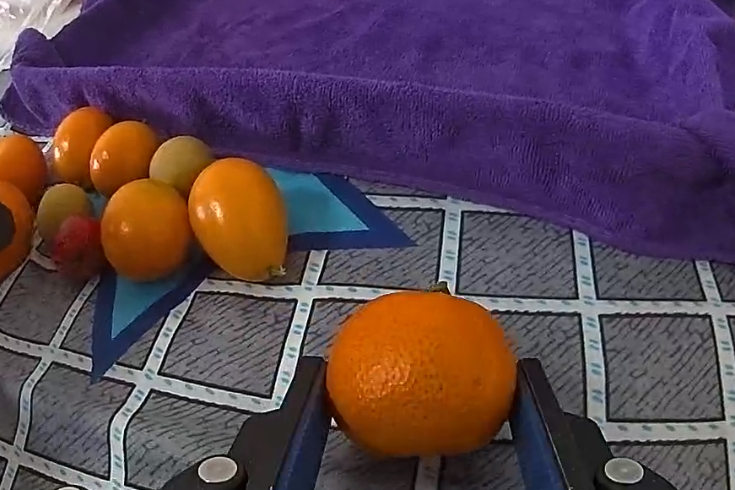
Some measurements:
> Tell me how far into the scene the purple towel sits, measured from the camera. Don't use digits.
twenty-two centimetres
> gripper aperture needed for the largest orange seen at (421, 374)? Don't use digits.
four centimetres
